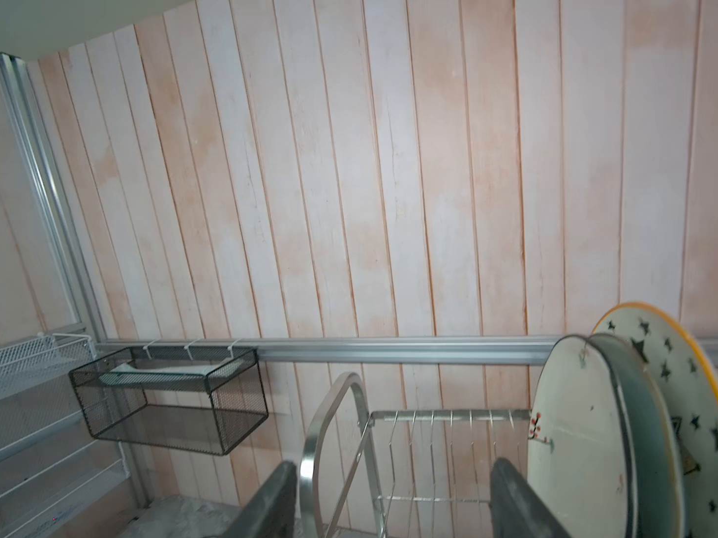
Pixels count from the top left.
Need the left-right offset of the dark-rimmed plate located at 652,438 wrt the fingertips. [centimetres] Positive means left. -15.2
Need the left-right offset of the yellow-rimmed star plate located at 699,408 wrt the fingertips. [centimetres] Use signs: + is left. -18.7
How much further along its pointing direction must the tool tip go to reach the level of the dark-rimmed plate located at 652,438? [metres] 0.069
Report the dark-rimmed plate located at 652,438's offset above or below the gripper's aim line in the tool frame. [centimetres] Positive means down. 6.9
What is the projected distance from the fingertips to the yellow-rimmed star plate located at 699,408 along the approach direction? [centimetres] 8.2
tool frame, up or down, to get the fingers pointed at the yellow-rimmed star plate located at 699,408 down
